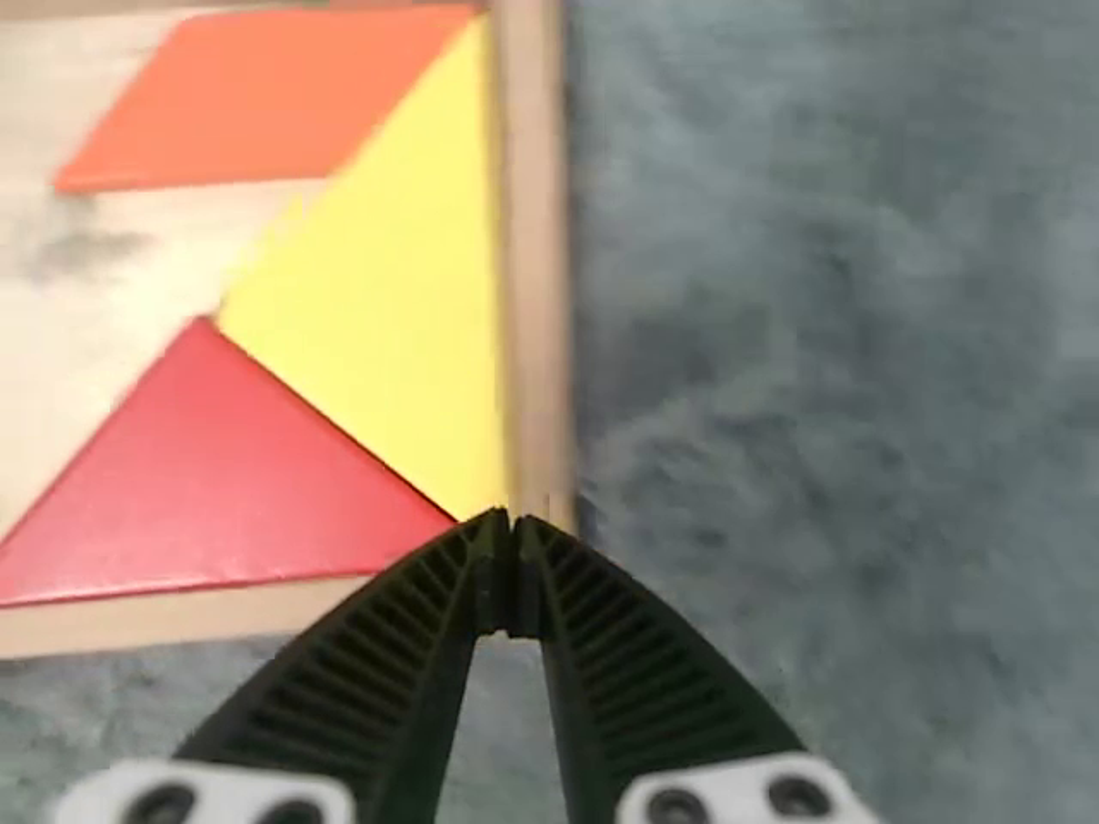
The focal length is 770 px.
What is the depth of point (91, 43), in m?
0.14
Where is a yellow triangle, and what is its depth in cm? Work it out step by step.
Pixel: (368, 301)
Endpoints: (241, 275), (495, 267)
Apparent size = √((495 - 241)² + (275 - 267)²) = 254 px
True size ≈ 4.5 cm
Depth = focal length · true size / apparent size = 770 · 4.5 / 254 = 13.6 cm
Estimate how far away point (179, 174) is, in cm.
13.7
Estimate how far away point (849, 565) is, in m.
0.16
